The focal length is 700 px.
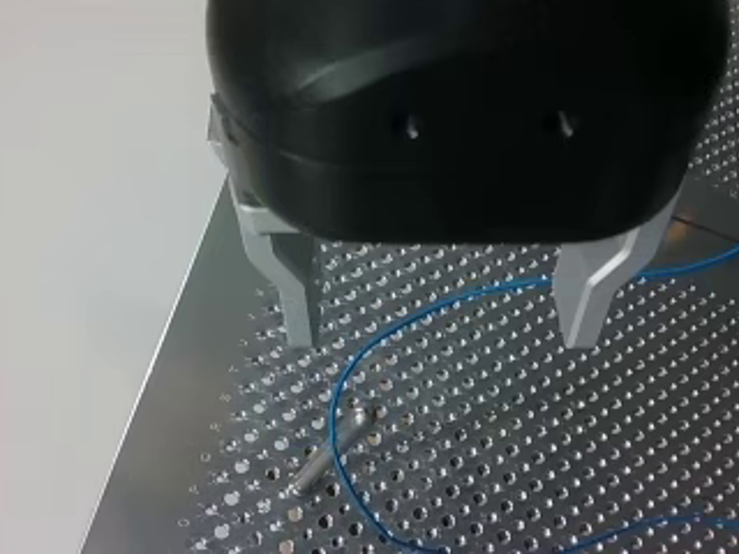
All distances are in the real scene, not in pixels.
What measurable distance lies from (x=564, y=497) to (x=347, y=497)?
157 mm

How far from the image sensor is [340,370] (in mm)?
486

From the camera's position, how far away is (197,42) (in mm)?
586

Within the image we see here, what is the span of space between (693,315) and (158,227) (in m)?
0.443

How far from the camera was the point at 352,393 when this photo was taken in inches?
18.94

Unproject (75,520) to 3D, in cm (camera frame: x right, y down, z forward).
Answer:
(-16.8, 13.9, 40.4)

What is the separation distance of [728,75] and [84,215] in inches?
26.23

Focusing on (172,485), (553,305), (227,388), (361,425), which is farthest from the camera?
(553,305)

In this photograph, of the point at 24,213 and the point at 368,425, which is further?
the point at 24,213

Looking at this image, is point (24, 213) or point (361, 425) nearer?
point (361, 425)

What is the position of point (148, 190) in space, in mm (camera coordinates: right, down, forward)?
(-159, -62, 514)

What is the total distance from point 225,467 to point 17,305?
167 mm

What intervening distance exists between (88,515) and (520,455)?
28.3 cm

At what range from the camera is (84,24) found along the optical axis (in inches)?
22.38

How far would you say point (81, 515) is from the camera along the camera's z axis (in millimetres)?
405

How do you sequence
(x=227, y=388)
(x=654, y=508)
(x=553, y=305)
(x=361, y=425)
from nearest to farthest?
(x=361, y=425) < (x=227, y=388) < (x=654, y=508) < (x=553, y=305)

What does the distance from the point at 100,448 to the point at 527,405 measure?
0.292 meters

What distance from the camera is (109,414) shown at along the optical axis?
17.11 inches

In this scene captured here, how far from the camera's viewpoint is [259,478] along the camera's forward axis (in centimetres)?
44.0

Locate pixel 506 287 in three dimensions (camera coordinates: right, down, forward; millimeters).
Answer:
(107, 8, 543)

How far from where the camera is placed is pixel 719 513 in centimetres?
51.6

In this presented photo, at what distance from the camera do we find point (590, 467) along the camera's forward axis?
0.504m
